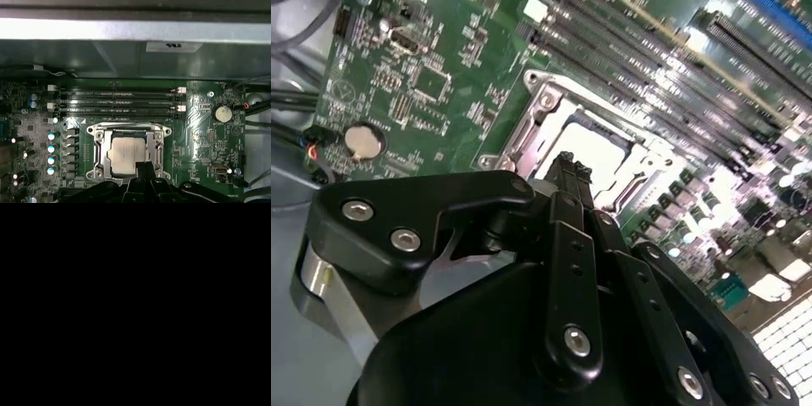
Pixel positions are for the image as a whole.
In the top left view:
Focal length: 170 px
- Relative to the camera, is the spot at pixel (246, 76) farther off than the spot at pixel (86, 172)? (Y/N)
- N.
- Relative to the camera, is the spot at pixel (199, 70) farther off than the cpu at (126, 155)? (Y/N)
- N.
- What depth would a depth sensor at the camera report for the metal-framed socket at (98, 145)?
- 200mm.
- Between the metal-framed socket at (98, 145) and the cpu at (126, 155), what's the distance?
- 35mm.
